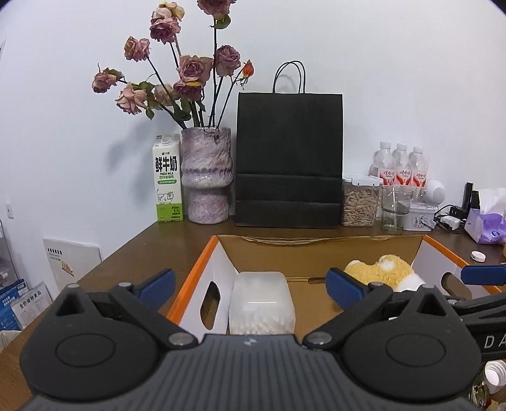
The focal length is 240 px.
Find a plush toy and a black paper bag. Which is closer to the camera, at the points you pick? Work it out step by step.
Plush toy: pixel (391, 270), depth: about 24.6 cm
Black paper bag: pixel (288, 160), depth: about 54.0 cm
Compare the depths: 24.6 < 54.0
Closer: plush toy
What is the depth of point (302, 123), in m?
0.517
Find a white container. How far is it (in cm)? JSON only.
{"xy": [261, 300], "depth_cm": 22.5}
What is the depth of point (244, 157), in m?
0.550
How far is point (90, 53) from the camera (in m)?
0.590
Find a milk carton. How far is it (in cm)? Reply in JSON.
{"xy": [166, 151], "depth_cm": 57.4}
